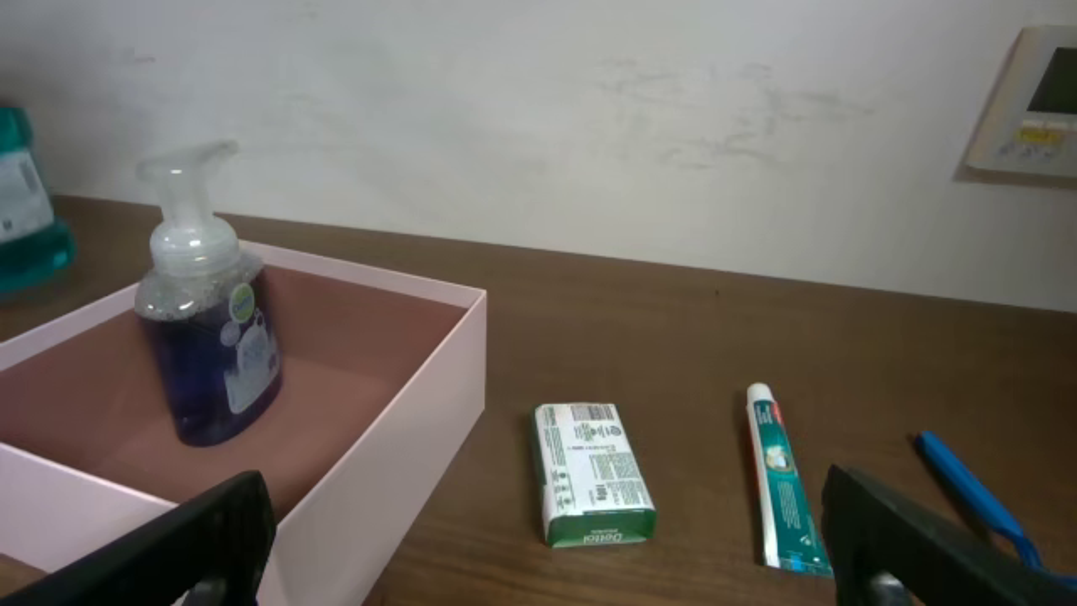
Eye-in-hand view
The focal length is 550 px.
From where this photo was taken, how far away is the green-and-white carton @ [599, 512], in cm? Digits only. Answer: 27.4
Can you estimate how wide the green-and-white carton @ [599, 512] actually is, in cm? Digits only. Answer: 5.3
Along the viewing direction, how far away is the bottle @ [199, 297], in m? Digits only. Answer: 0.295
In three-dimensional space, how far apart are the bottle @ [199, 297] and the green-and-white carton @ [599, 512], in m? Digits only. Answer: 0.242
